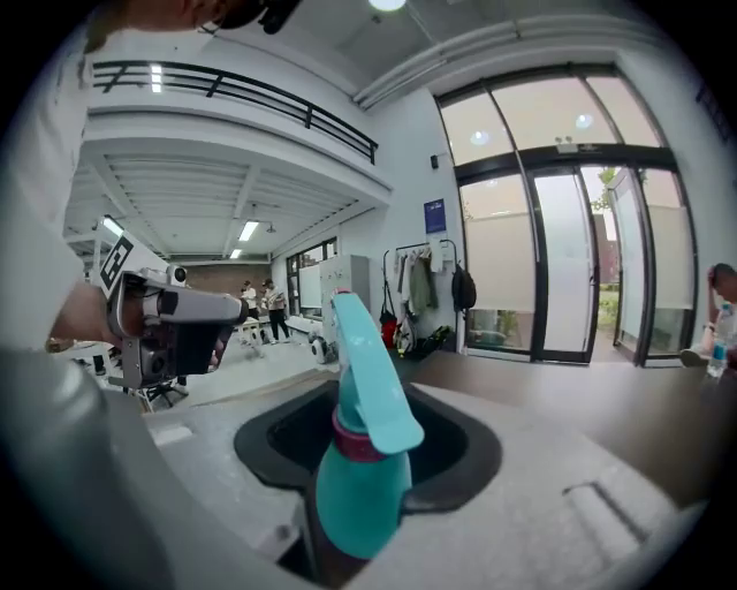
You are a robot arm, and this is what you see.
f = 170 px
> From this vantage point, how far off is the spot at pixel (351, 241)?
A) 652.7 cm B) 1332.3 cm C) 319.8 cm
C
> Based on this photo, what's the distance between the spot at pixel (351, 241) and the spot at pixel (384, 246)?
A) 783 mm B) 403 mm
A
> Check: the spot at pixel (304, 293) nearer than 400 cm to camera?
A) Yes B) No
B
